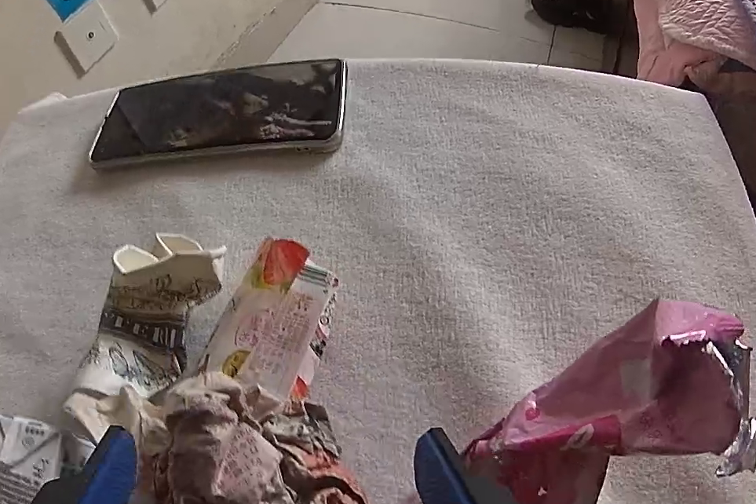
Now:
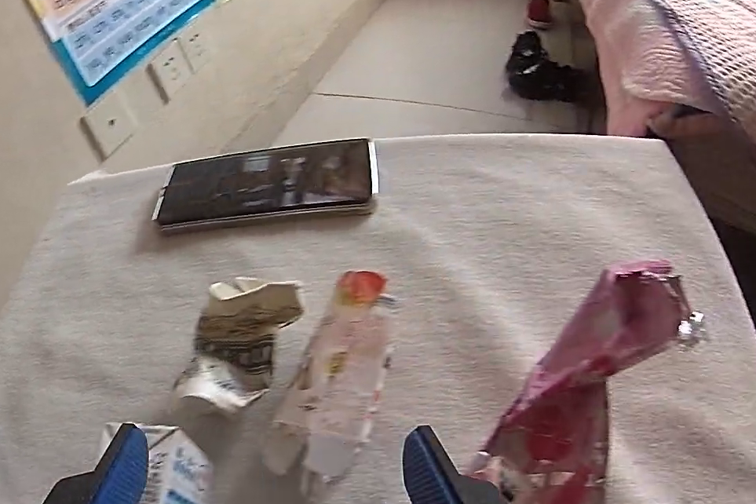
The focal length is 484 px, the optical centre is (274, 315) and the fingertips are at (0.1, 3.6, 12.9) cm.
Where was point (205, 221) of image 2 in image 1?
[144, 157]
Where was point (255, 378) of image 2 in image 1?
[166, 360]
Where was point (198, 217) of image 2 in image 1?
[136, 152]
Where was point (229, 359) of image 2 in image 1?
[139, 338]
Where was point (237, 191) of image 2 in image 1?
[181, 123]
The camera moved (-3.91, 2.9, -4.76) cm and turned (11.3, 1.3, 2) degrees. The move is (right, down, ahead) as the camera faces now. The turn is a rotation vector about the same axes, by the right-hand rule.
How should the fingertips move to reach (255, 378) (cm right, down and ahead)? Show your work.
Match in image 1: (166, 360)
Lens distortion: small
With the camera's turn undone = (166, 360) rotated by (-11.3, -1.3, -2) degrees = (153, 464)
Disparity in x = 153 - 255 = -102 px
Pixels from centre = 153 - 274 = -121 px
Depth = (focal length * move right - pixels from centre * move ahead) / disparity = (484 * (-3.91) - (-121) * (-4.76)) / (-102) = (-1892.44 - 575.96) / (-102) = -2468.4 / (-102) = 24.2 cm
Right of the camera = (x - centre x) * depth / focal length = (255 - 274) * 24.2 / 484 = -1.0 cm
Down from the camera = (y - centre y) * depth / focal length = (378 - 315) * 24.2 / 484 = 3.1 cm
From the fingertips = (right, down, depth) - fingertips = (-1.0, 3.1, 24.2) - (0.1, 3.6, 12.9) = (-1.1, -0.5, 11.3) cm
Is that point where the fingertips would close? no
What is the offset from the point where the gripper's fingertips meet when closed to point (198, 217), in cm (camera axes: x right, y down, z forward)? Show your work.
Match in image 1: (136, 152)
Lens distortion: too large to triangulate
Depth ≈ 33.4 cm
Right of the camera ≈ -5.4 cm
Down from the camera ≈ -7.0 cm
From the fingertips = (right, down, depth) - fingertips = (-5.4, -7.0, 33.4) - (0.1, 3.6, 12.9) = (-5.5, -10.6, 20.5) cm
Is that point where the fingertips would close? no
